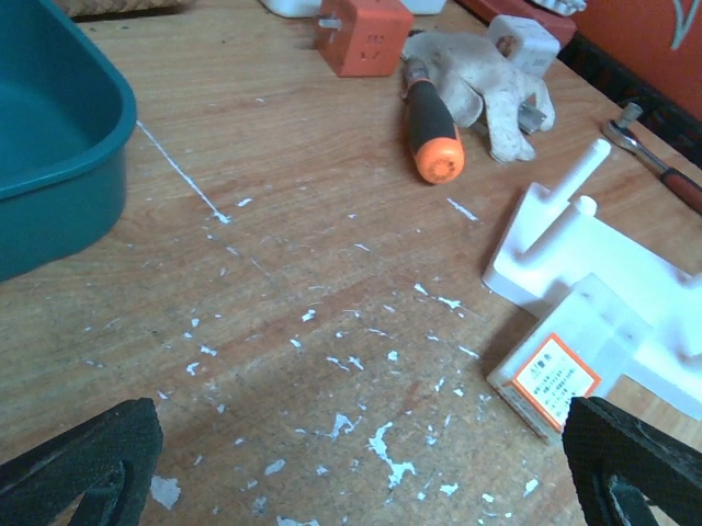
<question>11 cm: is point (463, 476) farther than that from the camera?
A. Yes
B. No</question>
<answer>A.</answer>
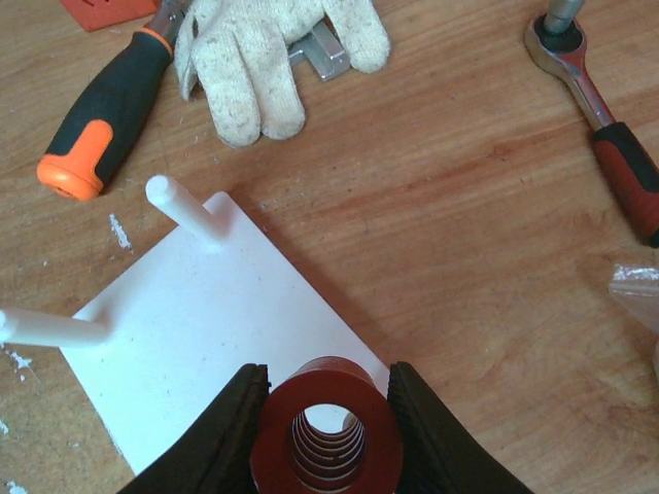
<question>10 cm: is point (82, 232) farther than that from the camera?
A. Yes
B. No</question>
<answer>A.</answer>
